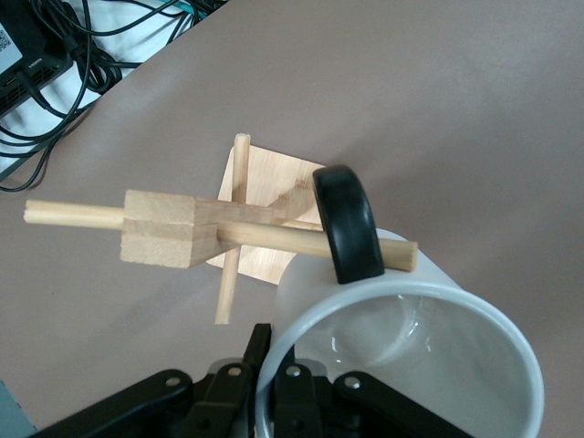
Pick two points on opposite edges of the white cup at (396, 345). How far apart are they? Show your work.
Physical size ≈ 9.1 cm
Endpoints: (272, 345), (528, 345)
Apparent size = 528 − 272 = 256 px
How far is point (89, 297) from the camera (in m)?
0.488
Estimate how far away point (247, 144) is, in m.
0.224
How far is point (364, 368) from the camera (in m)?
0.204
